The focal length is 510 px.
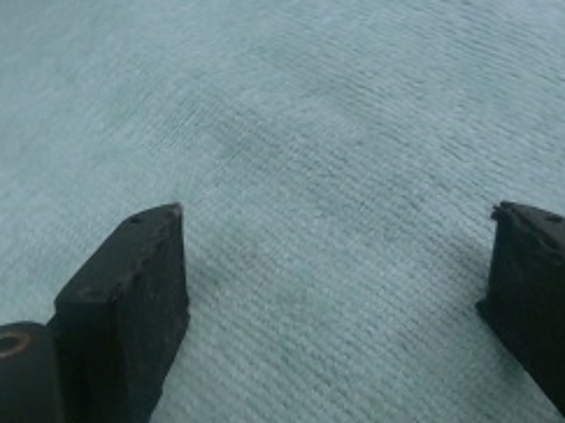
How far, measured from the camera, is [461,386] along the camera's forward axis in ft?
0.280

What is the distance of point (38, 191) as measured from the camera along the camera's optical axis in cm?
11.1

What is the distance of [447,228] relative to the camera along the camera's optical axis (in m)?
0.097

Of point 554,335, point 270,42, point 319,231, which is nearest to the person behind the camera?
point 554,335

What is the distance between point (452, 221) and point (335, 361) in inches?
1.38

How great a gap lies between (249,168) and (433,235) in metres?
0.041

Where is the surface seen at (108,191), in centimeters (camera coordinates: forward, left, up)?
(11.0, 3.8, 0.4)

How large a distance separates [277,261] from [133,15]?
9.5cm

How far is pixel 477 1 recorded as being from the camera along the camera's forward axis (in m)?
0.146

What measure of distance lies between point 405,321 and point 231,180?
47 mm

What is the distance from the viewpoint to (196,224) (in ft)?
0.339

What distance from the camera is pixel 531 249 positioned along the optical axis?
0.080 m

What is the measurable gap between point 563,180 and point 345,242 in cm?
4.9

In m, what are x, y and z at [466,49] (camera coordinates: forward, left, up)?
(0.138, -0.051, 0.045)

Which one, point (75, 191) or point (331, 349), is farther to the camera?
point (75, 191)

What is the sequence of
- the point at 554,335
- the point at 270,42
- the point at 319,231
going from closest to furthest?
the point at 554,335
the point at 319,231
the point at 270,42

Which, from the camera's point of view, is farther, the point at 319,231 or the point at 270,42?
the point at 270,42

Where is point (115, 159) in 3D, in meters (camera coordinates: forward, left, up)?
(0.116, 0.038, 0.012)

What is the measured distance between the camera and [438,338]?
8.9 centimetres

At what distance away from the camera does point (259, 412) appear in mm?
86

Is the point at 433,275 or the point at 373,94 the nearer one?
the point at 433,275

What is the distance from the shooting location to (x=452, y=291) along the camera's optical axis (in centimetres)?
9.3

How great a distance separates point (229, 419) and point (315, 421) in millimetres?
14
